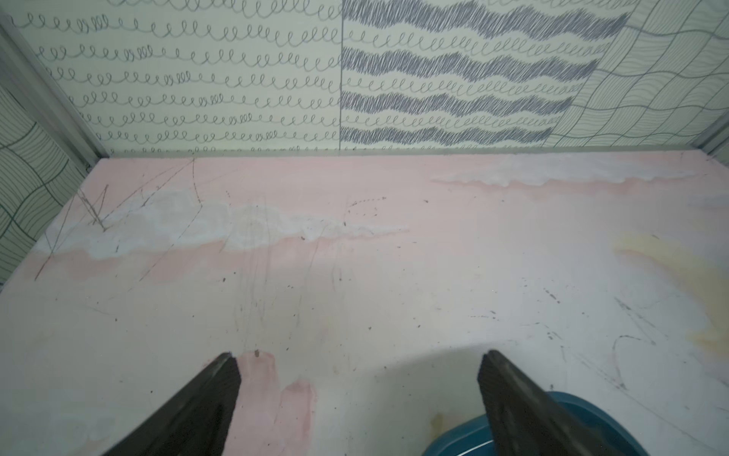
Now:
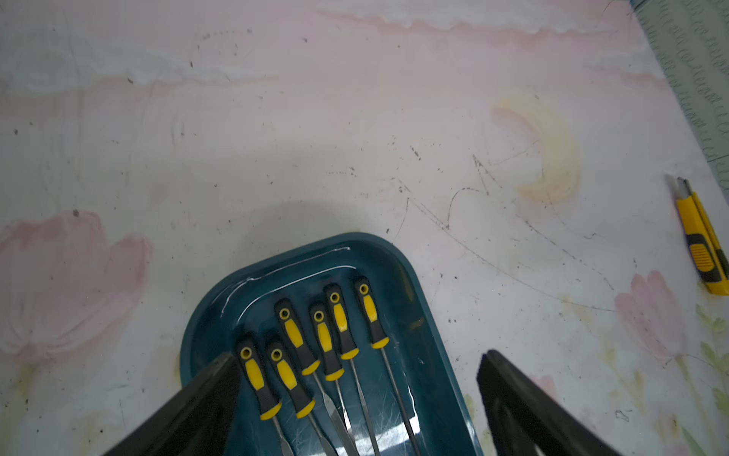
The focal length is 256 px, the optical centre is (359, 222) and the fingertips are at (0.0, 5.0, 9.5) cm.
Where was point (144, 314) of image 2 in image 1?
out of view
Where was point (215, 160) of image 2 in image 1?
[367, 303]
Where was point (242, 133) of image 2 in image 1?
[387, 277]
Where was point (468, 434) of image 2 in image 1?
out of view
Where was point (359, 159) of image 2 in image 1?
[497, 302]
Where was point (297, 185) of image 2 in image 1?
[444, 329]
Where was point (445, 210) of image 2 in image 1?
[610, 363]
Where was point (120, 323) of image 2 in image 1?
out of view
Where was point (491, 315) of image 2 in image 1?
out of view
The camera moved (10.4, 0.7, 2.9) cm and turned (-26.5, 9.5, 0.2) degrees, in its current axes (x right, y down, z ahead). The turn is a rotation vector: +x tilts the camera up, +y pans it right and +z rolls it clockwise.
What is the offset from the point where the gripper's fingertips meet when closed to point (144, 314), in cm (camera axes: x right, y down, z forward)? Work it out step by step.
In image 1: out of view, so can't triangulate
Estimated depth ≈ 21.0 cm
Right of the camera ≈ -17.6 cm
Down from the camera ≈ 7.1 cm
From the fingertips = (right, down, depth) − fingertips = (-17.6, 7.1, 21.0) − (0.0, 5.0, 9.5) = (-17.6, 2.1, 11.5) cm
Between the fingers? no
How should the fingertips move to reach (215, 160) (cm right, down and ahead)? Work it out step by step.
In image 1: (367, 303)
Lens distortion: small
Without the rotation = (367, 303) rotated by (26.5, -9.5, -0.2) degrees = (324, 182)
Shift in x = 324 − 215 = 109 px
Pixels from centre = 324 − 359 = -35 px
Depth = (focal length × move right − pixels from centre × move ahead) ÷ shift = (256 × 10.4 − (-35) × 2.9) ÷ 109 = (2662.4 − (-101.5)) ÷ 109 = 2763.9 ÷ 109 = 25.4 cm
Right of the camera ≈ -14.3 cm
Down from the camera ≈ -5.7 cm
From the fingertips = (right, down, depth) − fingertips = (-14.3, -5.7, 25.4) − (0.0, 5.0, 9.5) = (-14.3, -10.7, 15.9) cm
Between the fingers? no
